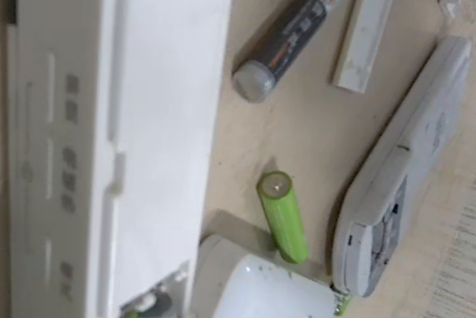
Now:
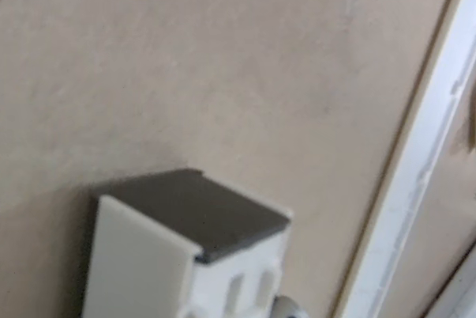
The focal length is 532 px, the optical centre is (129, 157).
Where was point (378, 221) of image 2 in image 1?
out of view
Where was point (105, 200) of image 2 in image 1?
out of view
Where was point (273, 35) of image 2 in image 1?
out of view
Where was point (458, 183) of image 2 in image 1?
out of view
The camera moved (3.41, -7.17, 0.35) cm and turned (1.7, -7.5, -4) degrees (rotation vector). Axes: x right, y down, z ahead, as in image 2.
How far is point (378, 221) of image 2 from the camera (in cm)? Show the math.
Match in image 1: out of view, so can't triangulate
Estimated depth ≈ 16.5 cm
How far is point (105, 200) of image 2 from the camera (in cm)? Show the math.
Match in image 1: out of view, so can't triangulate
Estimated depth ≈ 8.0 cm
